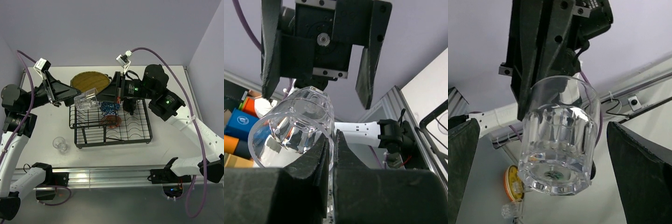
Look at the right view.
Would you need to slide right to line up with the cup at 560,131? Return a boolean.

True

